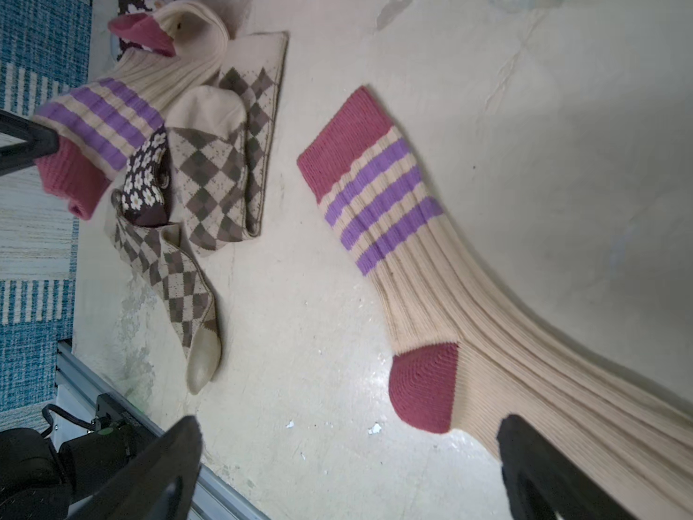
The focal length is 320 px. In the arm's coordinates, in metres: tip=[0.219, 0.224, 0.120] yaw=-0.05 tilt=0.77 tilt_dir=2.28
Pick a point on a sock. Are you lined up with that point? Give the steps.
Sock: pixel (481, 365)
Going straight down, the gripper lands at: (449, 368)
Gap right in the image ≈ 0.015 m
Gap up in the image ≈ 0.002 m
Image right, in the arm's axes = (cos(yaw), sin(yaw)) = (cos(-0.05), sin(-0.05)) = (0.999, -0.050)
Image up, in the arm's axes = (-sin(yaw), cos(yaw)) = (0.050, 0.999)
Move = gap right · image right + gap up · image up = 0.015 · (0.999, -0.050) + 0.002 · (0.050, 0.999) = (0.015, 0.001) m
New position = tip + move = (0.219, 0.224) + (0.015, 0.001) = (0.234, 0.225) m
Distance to move = √(0.015² + 0.001²) = 0.015 m
Lined up (within 0.02 m)? 0.015 < 0.02, so yes
